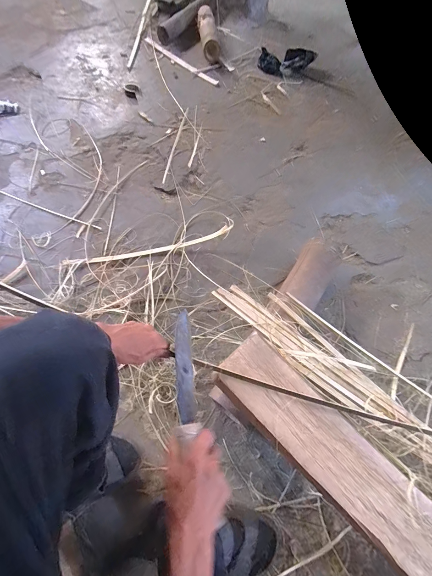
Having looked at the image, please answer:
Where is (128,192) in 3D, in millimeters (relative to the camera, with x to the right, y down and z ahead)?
(-274, -297, 815)

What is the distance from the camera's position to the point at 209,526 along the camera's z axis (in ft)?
0.989

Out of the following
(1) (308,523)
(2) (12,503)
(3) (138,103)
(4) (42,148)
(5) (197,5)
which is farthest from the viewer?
(5) (197,5)

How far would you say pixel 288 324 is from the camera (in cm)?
55.6

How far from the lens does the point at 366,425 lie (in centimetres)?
50.9

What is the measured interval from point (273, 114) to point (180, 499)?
3.912ft

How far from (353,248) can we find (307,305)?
0.314m

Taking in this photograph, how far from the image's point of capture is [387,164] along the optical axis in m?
0.927

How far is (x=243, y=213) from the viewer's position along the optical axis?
2.664 ft

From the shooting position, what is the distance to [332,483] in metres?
0.427

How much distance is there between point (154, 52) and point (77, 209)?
872 mm

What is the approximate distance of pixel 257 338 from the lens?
1.639 feet

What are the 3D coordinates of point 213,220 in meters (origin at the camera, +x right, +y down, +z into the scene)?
(-0.007, -0.198, 0.771)

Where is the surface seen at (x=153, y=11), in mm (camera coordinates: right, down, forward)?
(-284, -1252, 1186)

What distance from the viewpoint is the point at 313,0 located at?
4.646 feet

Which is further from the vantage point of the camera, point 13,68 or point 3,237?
point 13,68

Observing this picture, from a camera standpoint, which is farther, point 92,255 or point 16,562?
point 92,255

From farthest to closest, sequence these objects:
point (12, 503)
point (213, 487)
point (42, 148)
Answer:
point (42, 148) → point (213, 487) → point (12, 503)

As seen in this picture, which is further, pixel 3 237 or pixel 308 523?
pixel 3 237

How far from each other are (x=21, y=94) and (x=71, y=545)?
51.16 inches

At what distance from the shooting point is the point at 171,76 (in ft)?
3.582

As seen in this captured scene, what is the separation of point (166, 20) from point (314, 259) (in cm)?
128.0

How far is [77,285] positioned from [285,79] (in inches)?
46.18
